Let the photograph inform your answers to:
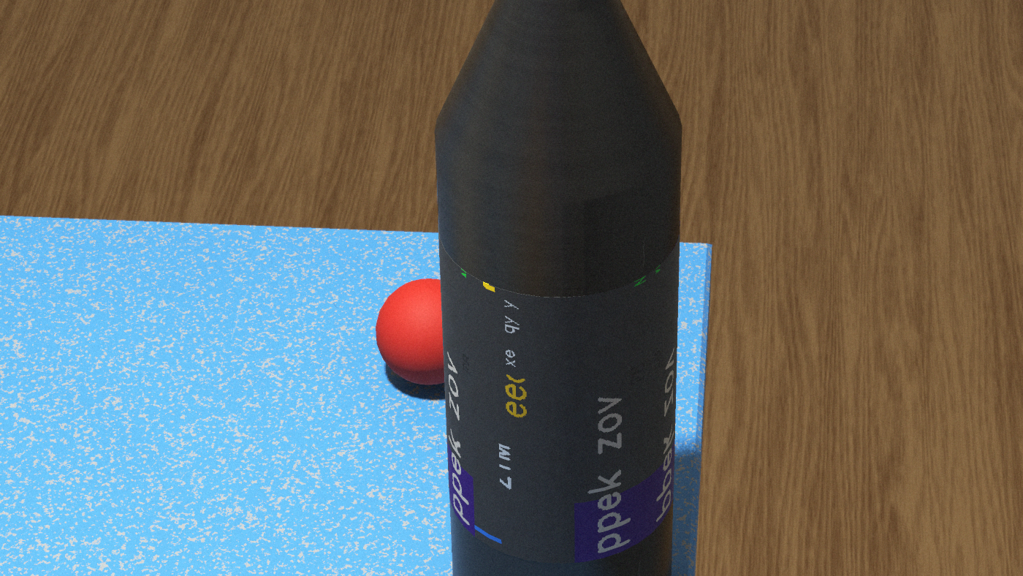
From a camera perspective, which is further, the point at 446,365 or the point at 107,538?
the point at 107,538

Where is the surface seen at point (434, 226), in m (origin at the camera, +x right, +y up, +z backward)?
(-0.066, 0.052, -2.383)

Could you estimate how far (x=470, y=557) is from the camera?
937 mm

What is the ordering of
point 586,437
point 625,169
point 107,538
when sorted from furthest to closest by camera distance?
point 107,538, point 586,437, point 625,169

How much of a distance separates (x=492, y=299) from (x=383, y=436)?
7.26 inches

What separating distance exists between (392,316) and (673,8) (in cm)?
165.8

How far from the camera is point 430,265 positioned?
111.3 cm

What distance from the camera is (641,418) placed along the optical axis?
2.925 ft

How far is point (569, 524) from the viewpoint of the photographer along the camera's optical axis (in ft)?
2.973

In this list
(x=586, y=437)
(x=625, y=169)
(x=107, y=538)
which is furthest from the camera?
(x=107, y=538)

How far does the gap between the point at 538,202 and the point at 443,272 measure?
0.062m

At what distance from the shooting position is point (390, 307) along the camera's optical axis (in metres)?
1.036

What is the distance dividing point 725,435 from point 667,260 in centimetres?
130.5

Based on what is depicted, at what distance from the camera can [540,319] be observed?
85.5 cm

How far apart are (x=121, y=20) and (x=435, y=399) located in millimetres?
1671

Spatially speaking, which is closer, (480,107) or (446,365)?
(480,107)

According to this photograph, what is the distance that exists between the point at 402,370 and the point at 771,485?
110.7 centimetres

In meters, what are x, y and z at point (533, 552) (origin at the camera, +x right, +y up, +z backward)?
(0.007, -0.087, -0.915)

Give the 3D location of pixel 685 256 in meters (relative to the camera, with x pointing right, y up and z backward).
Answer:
(0.069, 0.012, -1.115)

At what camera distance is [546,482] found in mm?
896

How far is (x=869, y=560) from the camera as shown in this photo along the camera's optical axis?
2046mm

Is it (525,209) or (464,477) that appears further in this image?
(464,477)

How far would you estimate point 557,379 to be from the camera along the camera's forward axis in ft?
2.852
